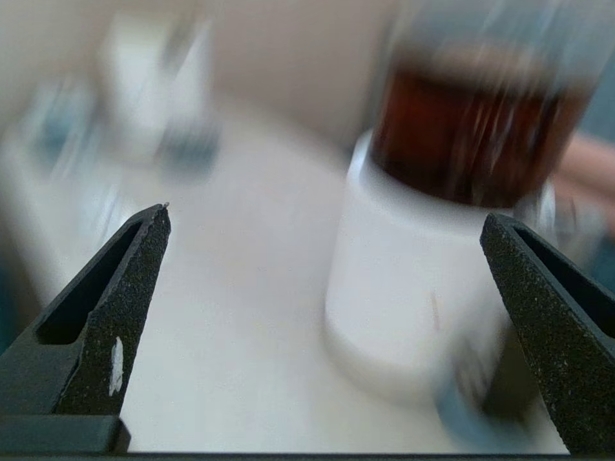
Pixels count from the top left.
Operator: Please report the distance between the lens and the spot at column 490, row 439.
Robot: It's about 42.9 centimetres away.
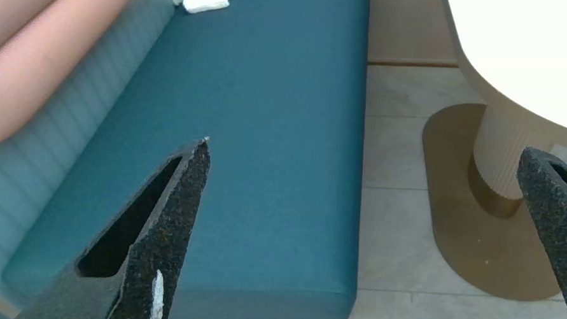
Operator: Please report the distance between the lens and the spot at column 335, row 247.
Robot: It's about 57.2 centimetres away.
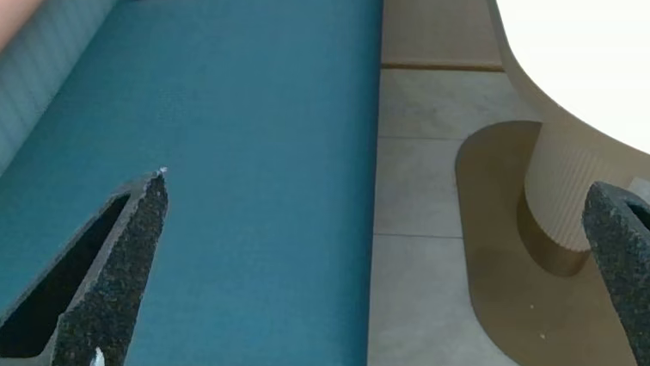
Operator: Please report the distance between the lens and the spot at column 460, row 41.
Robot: It's about 161.1 centimetres away.
